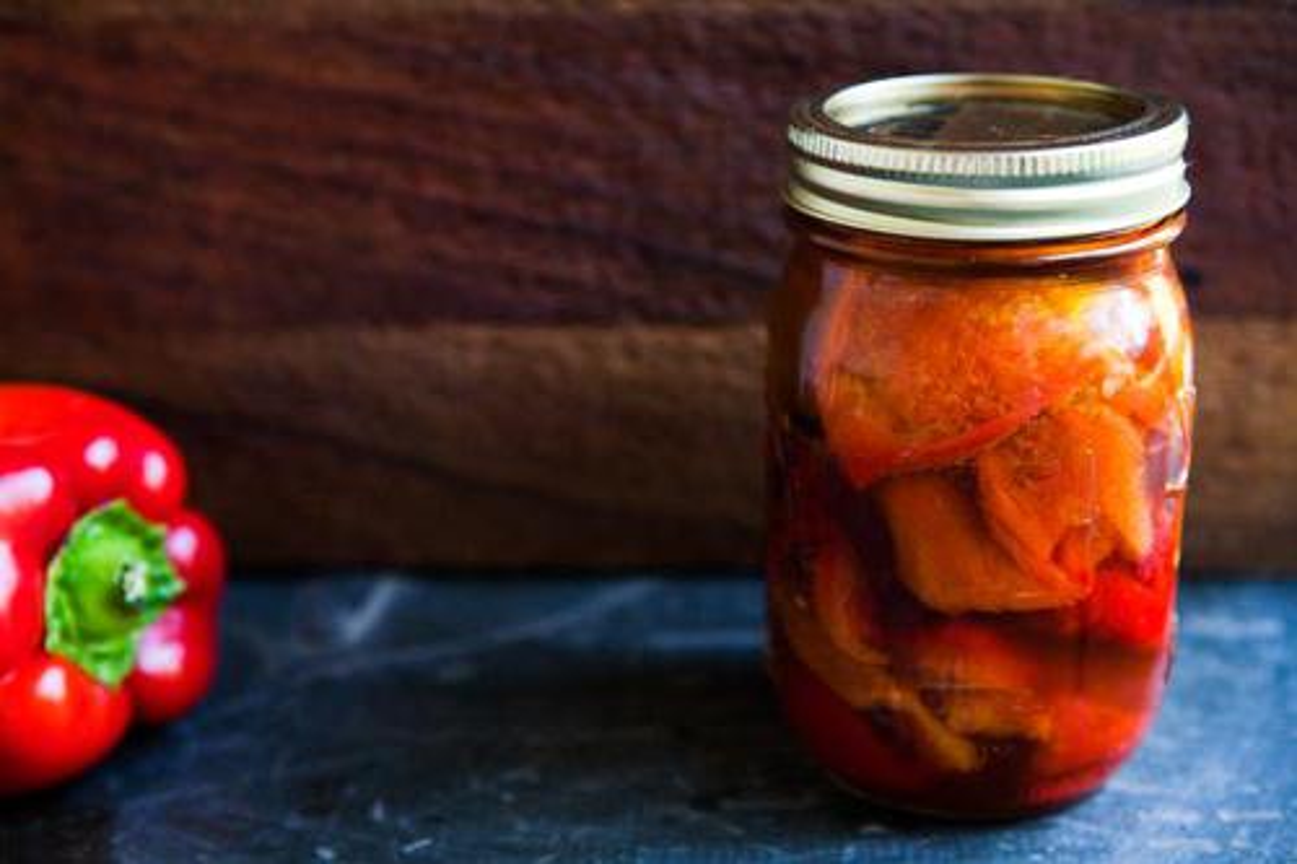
the glass mason jar at (976,434) grasp width ... 3.0 inches
the green stem at (107,590) grasp width ... 1.0 inches
the roasted red pepper slice at (958,367) observed depth ... 20.8 inches
the roasted red pepper slice at (958,367) end-to-end length ... 2.4 inches
